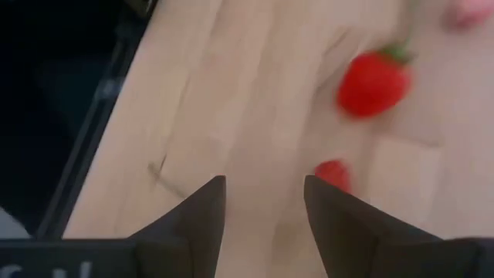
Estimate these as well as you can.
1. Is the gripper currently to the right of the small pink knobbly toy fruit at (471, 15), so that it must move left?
No
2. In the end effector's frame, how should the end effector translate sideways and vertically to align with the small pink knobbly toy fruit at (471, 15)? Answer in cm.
Right 14.3 cm, up 7.6 cm
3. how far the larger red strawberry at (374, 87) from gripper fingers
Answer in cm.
9.6 cm
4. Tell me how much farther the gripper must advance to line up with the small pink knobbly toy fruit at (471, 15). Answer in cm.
9.4 cm
